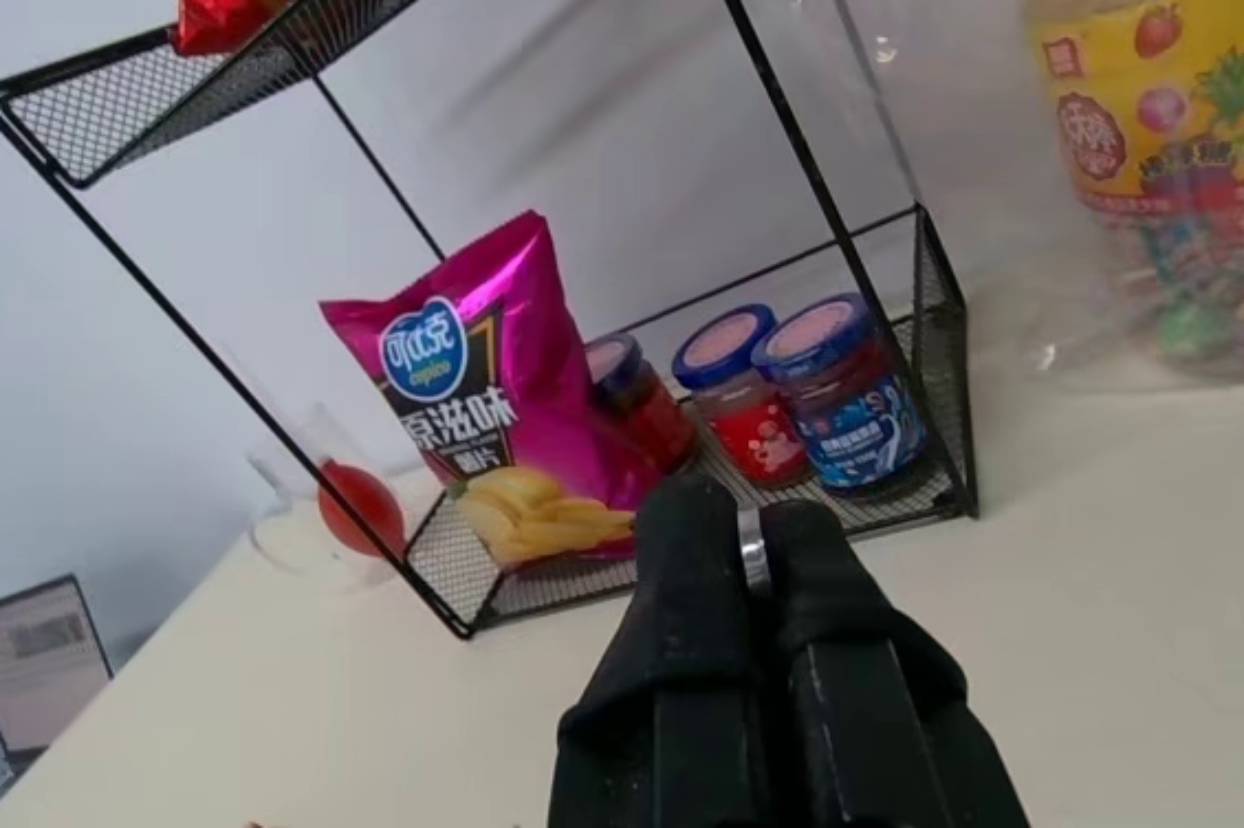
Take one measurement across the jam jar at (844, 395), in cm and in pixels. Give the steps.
Actual span ≈ 9.0 cm
Endpoints: (797, 313), (894, 483)
Apparent span = √((894 - 797)² + (483 - 313)²) = 196 px
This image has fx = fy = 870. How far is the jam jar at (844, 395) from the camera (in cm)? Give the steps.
Distance = focal length · actual span / apparent span = 870 · 9.0 / 196 = 39.9 cm
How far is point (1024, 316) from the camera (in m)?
0.464
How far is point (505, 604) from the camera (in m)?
0.513
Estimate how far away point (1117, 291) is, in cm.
37.1
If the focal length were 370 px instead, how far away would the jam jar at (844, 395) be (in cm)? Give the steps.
Distance = focal length · actual span / apparent span = 370 · 9.0 / 196 = 17.0 cm
